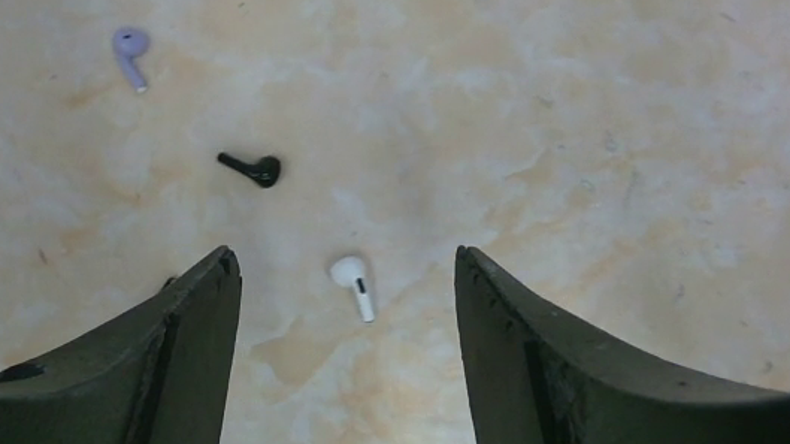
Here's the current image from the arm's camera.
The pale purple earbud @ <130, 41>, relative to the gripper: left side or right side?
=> Left.
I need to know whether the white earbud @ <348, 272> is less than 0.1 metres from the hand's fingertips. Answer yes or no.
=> No.
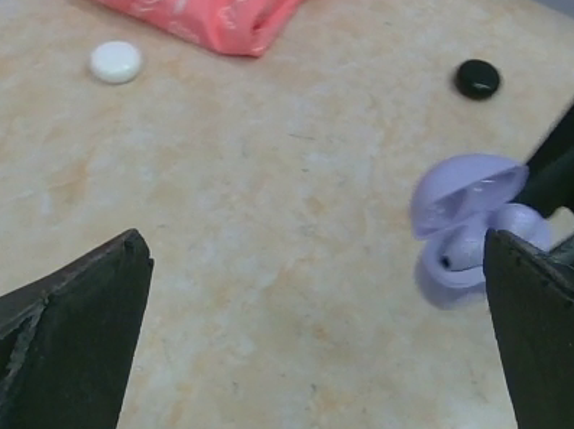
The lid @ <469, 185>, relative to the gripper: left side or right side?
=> Right.
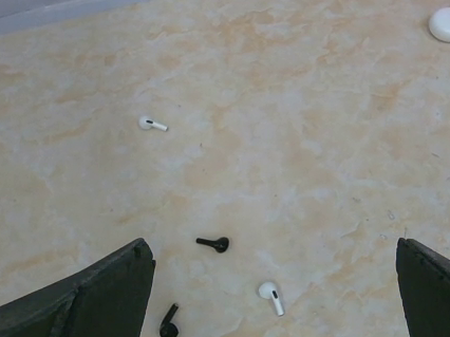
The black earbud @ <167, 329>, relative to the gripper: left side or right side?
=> Left.
